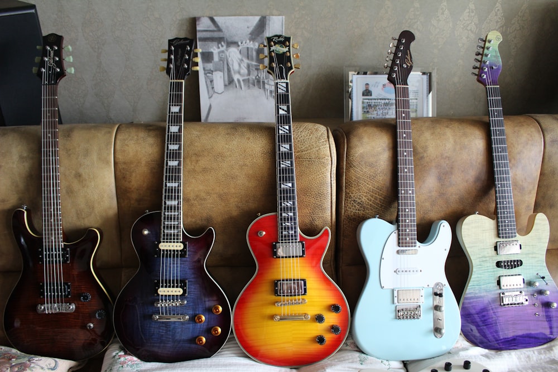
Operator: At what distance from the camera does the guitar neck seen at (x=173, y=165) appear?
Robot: 1.41 m
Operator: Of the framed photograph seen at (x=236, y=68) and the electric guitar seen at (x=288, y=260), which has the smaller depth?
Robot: The electric guitar
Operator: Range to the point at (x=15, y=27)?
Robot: 1.57 m
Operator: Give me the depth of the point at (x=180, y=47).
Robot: 1.47 m
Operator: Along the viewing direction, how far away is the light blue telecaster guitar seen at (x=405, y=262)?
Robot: 1.42 m
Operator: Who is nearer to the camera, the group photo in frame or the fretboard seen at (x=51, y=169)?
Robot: The fretboard
